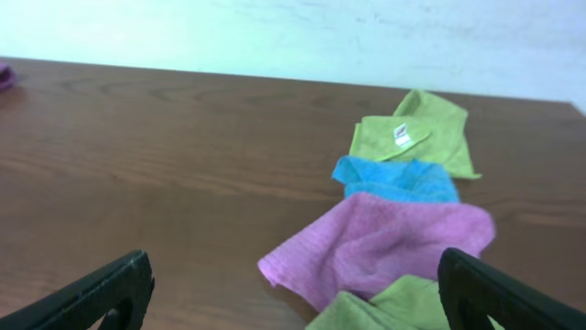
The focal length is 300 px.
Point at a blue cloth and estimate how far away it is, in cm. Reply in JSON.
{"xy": [367, 173], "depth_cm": 41.6}
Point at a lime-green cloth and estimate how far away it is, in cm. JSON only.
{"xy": [406, 308], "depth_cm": 25.8}
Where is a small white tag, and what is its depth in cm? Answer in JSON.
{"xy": [401, 137], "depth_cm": 45.3}
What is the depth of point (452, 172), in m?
0.45
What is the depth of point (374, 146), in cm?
45.2
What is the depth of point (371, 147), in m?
0.45
